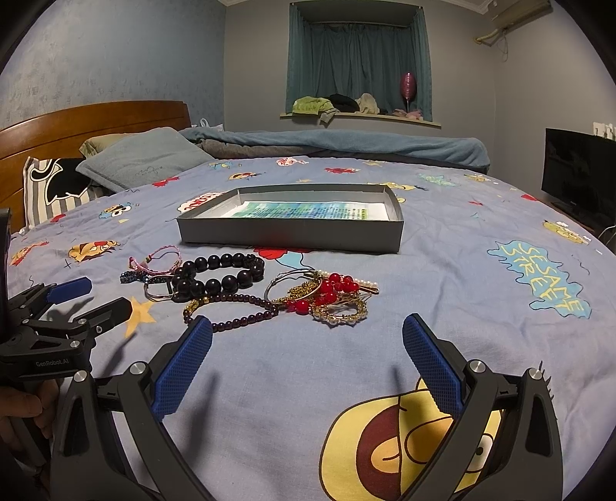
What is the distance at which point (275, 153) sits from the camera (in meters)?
1.197

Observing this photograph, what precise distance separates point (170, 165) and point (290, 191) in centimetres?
80.6

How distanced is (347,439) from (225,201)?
42.2 centimetres

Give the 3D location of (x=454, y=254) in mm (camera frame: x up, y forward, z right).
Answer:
(-2, 230, 170)

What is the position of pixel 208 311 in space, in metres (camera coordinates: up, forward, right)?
(-0.047, 0.177, -0.078)

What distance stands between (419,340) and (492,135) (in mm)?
2777

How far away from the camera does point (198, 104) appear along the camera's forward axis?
1749mm

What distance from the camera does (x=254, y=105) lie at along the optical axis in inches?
84.59

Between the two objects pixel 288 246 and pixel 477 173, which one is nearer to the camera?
pixel 288 246

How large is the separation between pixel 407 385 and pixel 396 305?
6.9cm

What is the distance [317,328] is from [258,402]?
0.063m

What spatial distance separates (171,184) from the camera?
0.700m

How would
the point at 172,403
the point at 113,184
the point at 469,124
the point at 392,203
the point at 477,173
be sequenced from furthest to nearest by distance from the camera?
the point at 469,124, the point at 477,173, the point at 113,184, the point at 392,203, the point at 172,403

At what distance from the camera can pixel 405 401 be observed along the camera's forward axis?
0.101 meters

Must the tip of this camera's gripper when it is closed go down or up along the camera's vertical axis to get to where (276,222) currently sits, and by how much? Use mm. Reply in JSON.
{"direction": "up", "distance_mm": 71}

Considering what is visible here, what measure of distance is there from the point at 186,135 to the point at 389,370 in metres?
1.663

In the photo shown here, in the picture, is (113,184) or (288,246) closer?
(288,246)

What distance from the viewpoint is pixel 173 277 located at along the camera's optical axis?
0.203m

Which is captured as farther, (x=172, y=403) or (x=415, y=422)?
(x=415, y=422)

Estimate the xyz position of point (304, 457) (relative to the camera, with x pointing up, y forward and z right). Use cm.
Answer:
(-9.5, 8.0, 0.0)

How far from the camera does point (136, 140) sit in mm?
865

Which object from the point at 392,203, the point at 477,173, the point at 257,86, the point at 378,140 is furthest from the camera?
the point at 257,86

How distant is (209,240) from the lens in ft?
0.973

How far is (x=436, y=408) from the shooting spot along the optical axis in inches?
3.64

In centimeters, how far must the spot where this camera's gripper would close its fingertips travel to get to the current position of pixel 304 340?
2.3

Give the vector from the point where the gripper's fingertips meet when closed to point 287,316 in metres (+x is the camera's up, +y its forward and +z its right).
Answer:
(-0.008, 0.033, -0.013)

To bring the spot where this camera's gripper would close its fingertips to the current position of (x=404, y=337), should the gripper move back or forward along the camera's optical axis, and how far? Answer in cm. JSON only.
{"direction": "back", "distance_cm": 2.3}
